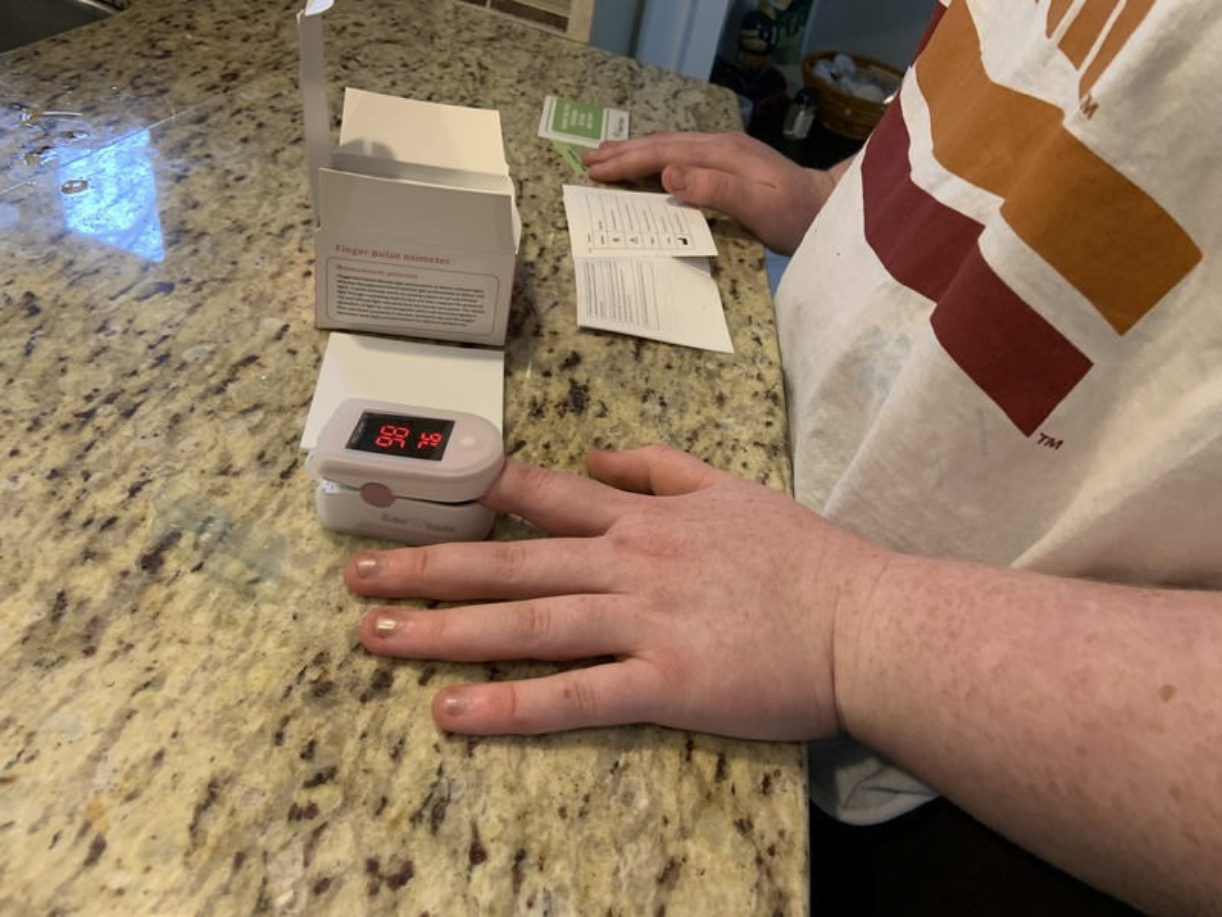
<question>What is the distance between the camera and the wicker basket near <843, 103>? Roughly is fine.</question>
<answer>Around 166 cm.</answer>
